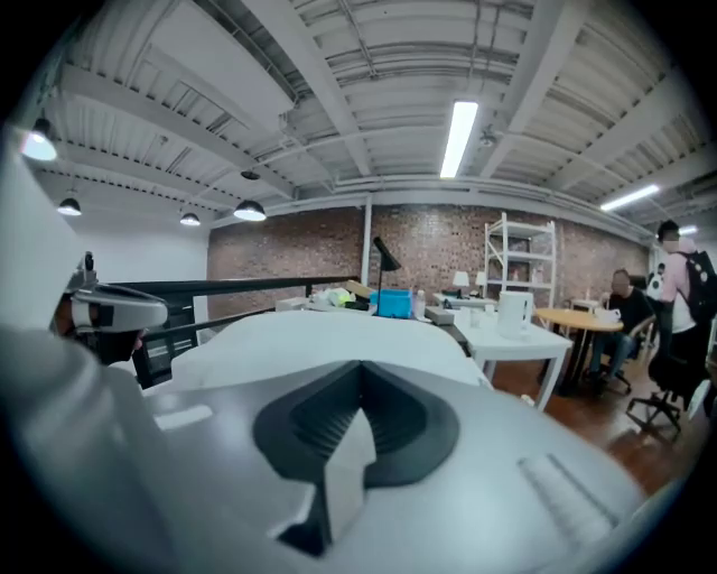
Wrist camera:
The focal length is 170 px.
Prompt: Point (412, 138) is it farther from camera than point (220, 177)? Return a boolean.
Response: False

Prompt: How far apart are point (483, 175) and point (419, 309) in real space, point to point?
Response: ~2.50 m

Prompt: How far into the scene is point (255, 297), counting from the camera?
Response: ~4.04 m

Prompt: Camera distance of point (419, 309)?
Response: ~1.14 m

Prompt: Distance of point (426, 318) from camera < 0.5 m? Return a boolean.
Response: False

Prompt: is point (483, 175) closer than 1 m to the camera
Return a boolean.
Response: False

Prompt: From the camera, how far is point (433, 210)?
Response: ~2.81 m

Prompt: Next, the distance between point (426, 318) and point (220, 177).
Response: ~4.60 m

